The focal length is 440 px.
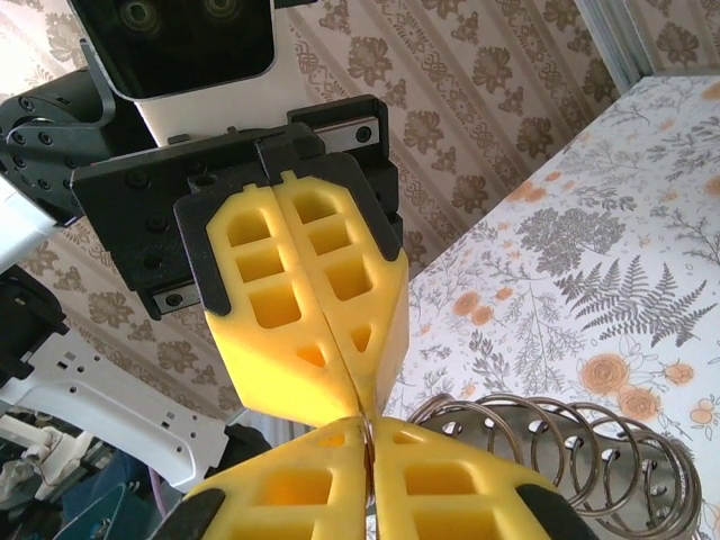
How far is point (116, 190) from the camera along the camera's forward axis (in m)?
0.123

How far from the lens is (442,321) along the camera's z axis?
596 mm

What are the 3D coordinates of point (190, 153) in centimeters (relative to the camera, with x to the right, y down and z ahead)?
(-5.0, -3.3, 12.6)

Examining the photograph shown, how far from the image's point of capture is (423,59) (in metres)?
0.658

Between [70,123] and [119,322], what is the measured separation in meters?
0.608

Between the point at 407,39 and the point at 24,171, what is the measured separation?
1.870 ft

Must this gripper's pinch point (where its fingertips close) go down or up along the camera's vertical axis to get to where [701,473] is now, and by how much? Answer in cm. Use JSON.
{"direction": "down", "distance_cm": 10.3}

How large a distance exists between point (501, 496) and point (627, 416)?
36.1 centimetres

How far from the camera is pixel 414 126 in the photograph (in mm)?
694

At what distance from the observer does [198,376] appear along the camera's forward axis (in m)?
0.787

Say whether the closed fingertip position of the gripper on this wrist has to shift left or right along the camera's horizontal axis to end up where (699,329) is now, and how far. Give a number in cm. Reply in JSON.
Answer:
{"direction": "right", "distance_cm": 27.8}

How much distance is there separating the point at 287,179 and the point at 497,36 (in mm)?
676

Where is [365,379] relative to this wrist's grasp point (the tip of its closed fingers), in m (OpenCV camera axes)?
(-0.001, -0.012, 0.001)

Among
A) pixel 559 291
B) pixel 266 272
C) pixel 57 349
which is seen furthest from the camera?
pixel 559 291

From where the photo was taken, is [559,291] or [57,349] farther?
[559,291]

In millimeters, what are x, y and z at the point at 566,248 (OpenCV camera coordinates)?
(246, -26, 531)

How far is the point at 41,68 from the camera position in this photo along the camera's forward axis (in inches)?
22.43

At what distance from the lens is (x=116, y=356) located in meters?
0.743

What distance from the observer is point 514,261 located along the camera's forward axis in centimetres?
58.0

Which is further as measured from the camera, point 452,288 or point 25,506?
point 25,506

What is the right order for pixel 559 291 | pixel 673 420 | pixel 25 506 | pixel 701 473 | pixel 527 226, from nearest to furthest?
pixel 701 473 < pixel 673 420 < pixel 559 291 < pixel 527 226 < pixel 25 506

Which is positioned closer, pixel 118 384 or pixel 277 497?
pixel 277 497

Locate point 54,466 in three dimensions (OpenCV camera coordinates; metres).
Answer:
(-0.833, 0.531, 1.172)

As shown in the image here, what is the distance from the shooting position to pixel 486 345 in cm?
51.0

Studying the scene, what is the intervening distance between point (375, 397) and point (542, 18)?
2.478ft

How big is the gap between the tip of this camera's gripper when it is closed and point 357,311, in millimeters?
28

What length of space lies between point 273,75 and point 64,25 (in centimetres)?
61.4
